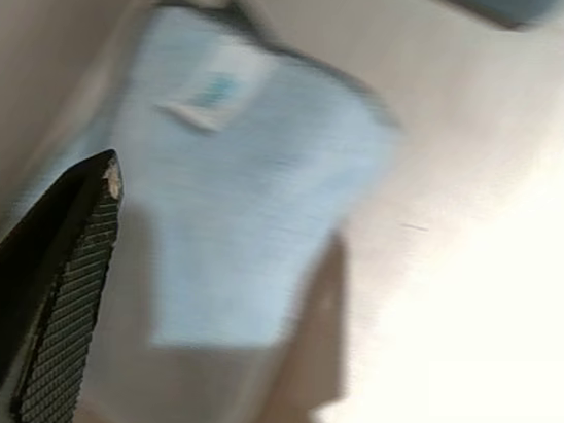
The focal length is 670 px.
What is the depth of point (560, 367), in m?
0.26
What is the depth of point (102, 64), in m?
0.29
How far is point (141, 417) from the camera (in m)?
0.25
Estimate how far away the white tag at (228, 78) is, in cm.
24.3
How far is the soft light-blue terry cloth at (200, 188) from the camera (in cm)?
25.0
